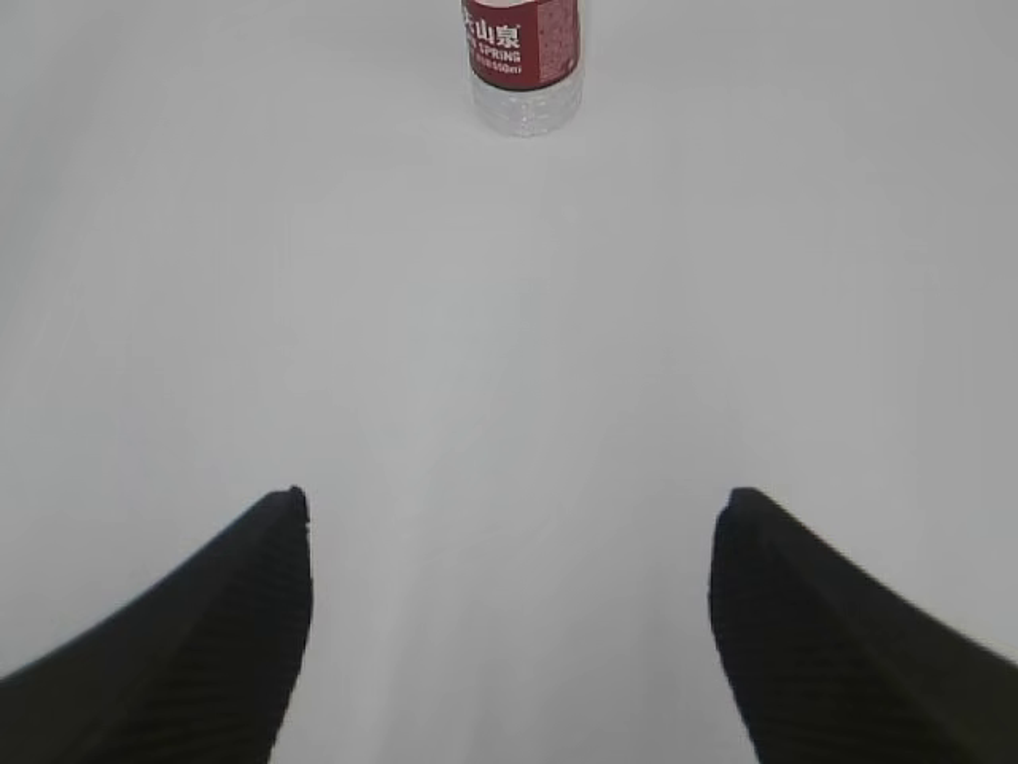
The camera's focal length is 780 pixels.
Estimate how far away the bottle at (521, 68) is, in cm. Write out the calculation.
Real size ≈ 6.1 cm
Edge pixels: (471, 68), (582, 68)
Size in pixels = 582 - 471 = 111 px
Depth = focal length * real size / size in pixels = 780 * 6.1 / 111 = 42.9 cm
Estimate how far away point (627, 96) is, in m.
0.468
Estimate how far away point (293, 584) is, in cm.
10.8
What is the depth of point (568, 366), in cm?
36.9
